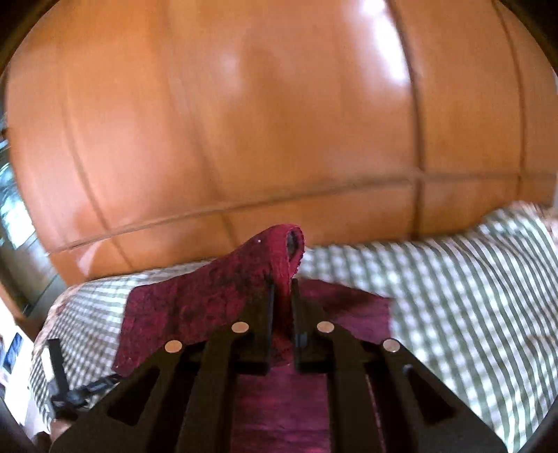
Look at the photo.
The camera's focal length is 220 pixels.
(1) If you stretched a string from the checked cover @ (453, 286) straight to the spot at pixel (234, 62), how long would it be? In cm, please. Reply in plain English.
Solution: Around 49.9 centimeters, point to point.
(2) depth of the checked cover @ (453, 286)
In cm, please. Reply in plain English.
Solution: That's 25.6 centimeters.
(3) How far apart, point to point, are the spot at pixel (255, 50) and the spot at pixel (359, 277)? In cm, please. Reply in plain English.
Solution: Straight line: 40.1 centimeters.
